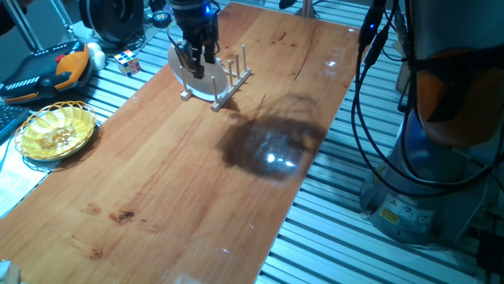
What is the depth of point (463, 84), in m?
0.459
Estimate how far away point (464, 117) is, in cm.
47.3
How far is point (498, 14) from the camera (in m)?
0.425
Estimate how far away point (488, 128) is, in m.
0.470
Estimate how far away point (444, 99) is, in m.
0.478
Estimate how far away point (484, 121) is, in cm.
46.6
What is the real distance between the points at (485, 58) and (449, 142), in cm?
11.8
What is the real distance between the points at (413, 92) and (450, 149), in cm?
9.4
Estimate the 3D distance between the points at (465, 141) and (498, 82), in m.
0.085
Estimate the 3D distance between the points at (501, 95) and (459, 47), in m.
0.081
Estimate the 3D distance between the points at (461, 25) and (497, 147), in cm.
17.4
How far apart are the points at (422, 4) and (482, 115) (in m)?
0.161
